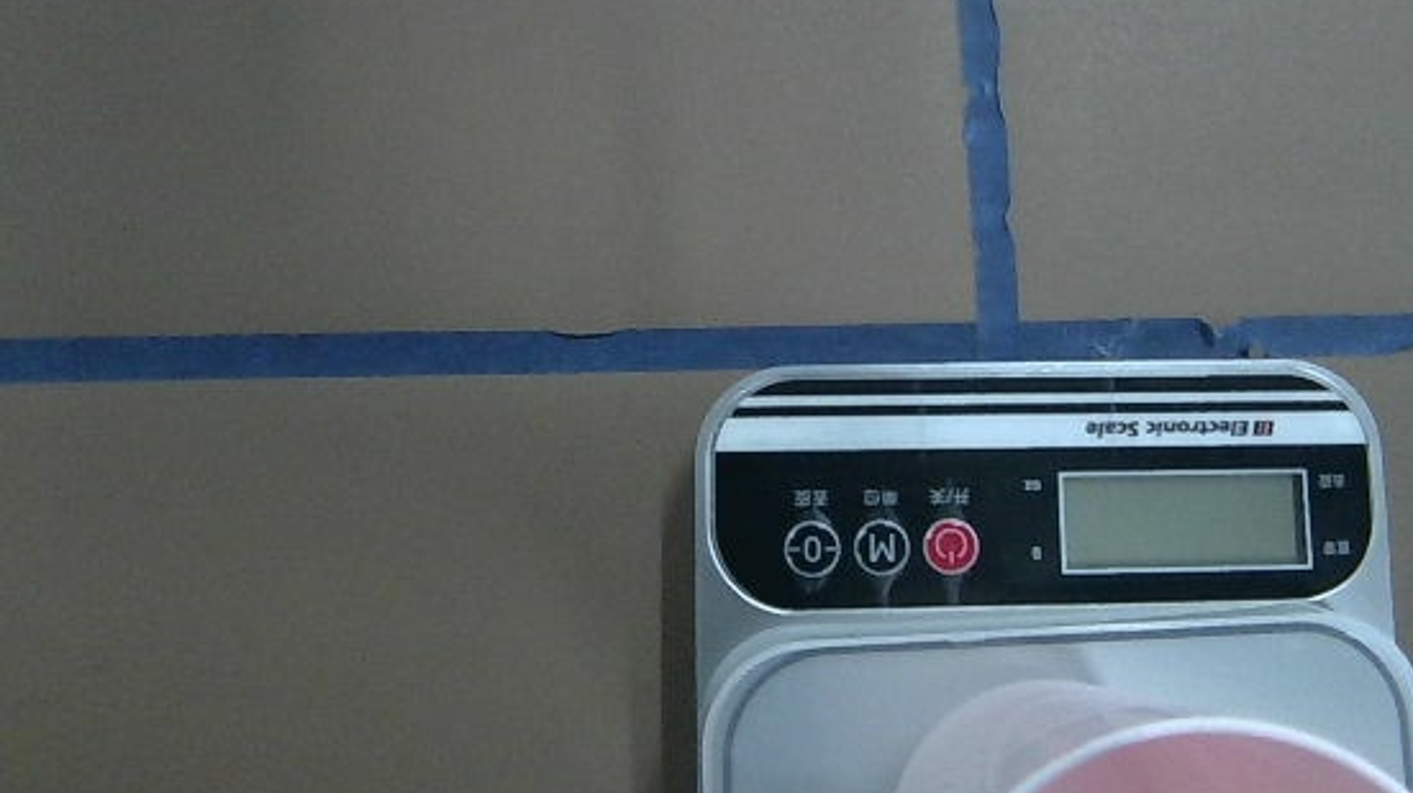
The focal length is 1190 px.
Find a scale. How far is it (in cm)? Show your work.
Pixel: (1160, 532)
Opposite edges: (699, 670), (1404, 658)
Apparent span = √((1404 - 699)² + (670 - 658)²) = 705 px
Actual span ≈ 14.1 cm
Depth = focal length × actual span / apparent span = 1190 × 14.1 / 705 = 23.8 cm
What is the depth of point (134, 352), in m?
0.263
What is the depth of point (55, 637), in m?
0.255
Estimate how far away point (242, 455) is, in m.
0.262
